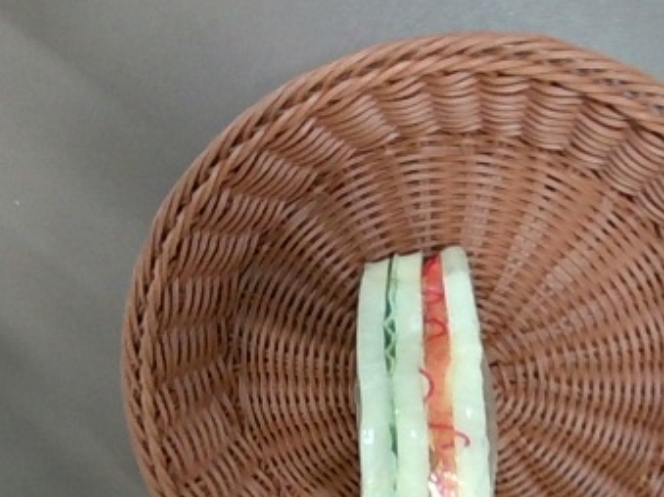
**What's the depth of point <71, 269> in this frame? (in millimetres) Use a full sentence.**
Point <71, 269> appears at a camera distance of 387 millimeters.

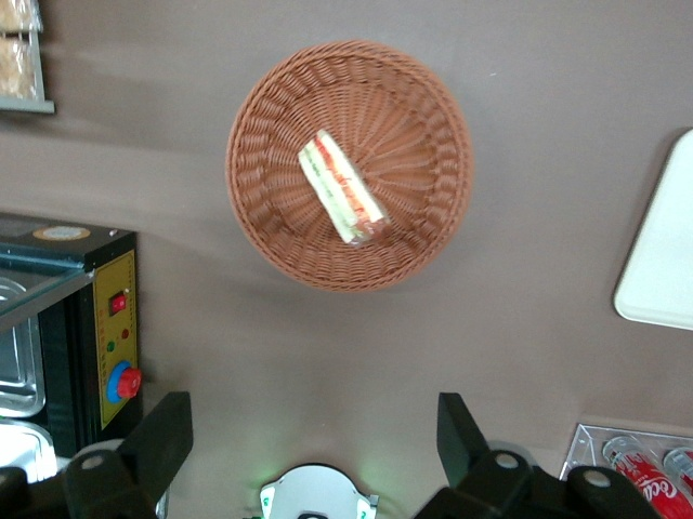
**What's the depth of point <262, 351> in this frame? (in millimetres) Use a full sentence.**
Point <262, 351> appears at a camera distance of 638 millimeters.

